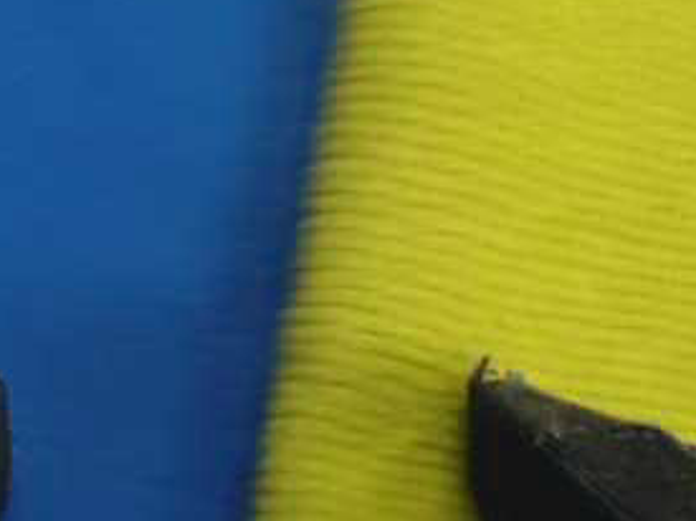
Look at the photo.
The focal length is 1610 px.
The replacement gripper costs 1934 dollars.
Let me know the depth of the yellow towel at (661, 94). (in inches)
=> Roughly 6.9 inches.
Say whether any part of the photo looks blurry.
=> Yes, parts of the photo look blurry.
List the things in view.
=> In view are a yellow ribbed material that looks like cloth, a smooth blue surface, a black gripper finger at the lower right and a bit of something dark at the left edge.
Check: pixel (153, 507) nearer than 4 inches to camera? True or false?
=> False
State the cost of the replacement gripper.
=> The replacement gripper costs 1934 dollars.
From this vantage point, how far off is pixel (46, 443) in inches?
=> Maybe 6.5 inches.
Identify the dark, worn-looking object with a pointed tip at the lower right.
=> Probably a gripper finger
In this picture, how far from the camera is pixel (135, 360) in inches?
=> Roughly 6.6 inches.
